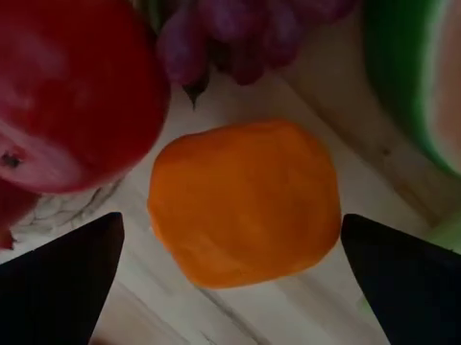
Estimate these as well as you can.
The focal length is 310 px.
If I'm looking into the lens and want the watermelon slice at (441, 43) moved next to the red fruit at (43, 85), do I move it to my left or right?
right
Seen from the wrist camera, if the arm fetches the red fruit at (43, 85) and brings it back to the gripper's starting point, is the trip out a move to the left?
yes
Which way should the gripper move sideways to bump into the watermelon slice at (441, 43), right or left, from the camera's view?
right
